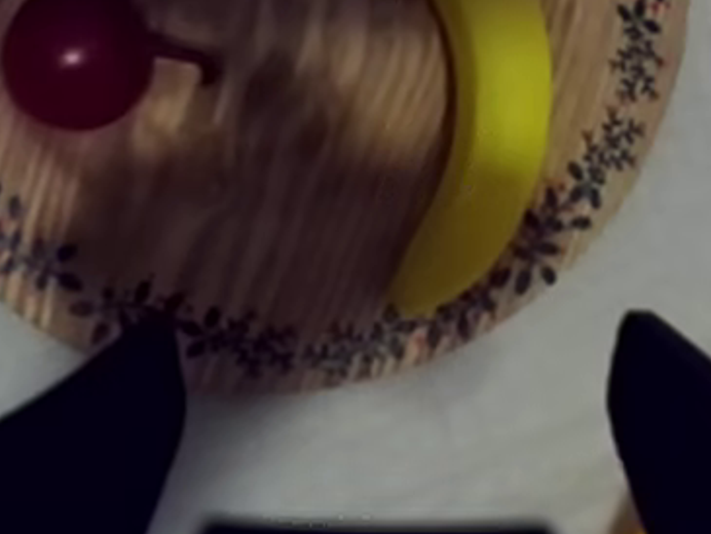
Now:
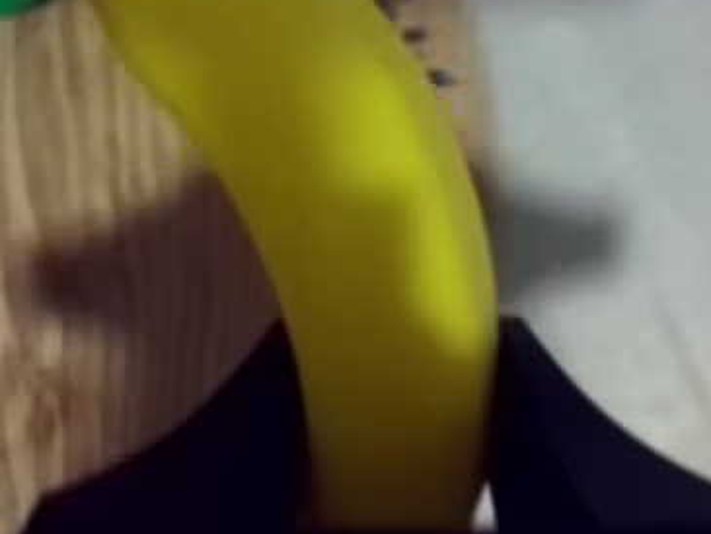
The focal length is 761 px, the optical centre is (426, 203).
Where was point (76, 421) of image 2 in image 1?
[346, 138]
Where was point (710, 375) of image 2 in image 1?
out of view
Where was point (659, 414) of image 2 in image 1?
out of view
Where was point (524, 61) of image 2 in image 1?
out of view
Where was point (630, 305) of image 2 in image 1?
out of view
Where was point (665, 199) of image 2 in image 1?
out of view
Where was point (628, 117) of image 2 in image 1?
out of view
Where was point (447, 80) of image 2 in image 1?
out of view
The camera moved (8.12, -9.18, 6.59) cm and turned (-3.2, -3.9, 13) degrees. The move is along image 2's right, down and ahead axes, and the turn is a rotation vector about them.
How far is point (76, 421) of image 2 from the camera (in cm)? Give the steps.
In image 1: (346, 138)
Lens distortion: too large to triangulate
Estimated depth ≈ 18.8 cm
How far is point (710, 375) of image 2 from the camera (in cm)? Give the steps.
In image 1: out of view, so can't triangulate
Estimated depth ≈ 23.7 cm
